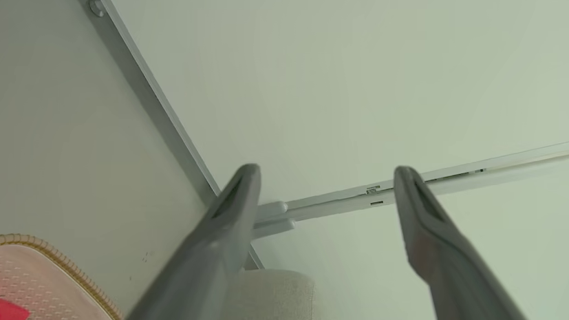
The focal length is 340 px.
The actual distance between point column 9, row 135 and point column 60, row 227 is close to 6 inches.
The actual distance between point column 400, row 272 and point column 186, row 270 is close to 44 inches.
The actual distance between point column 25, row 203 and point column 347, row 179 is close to 26 inches.
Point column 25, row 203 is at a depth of 21 inches.
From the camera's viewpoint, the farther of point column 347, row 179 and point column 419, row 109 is point column 347, row 179.
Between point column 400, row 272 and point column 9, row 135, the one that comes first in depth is point column 9, row 135.
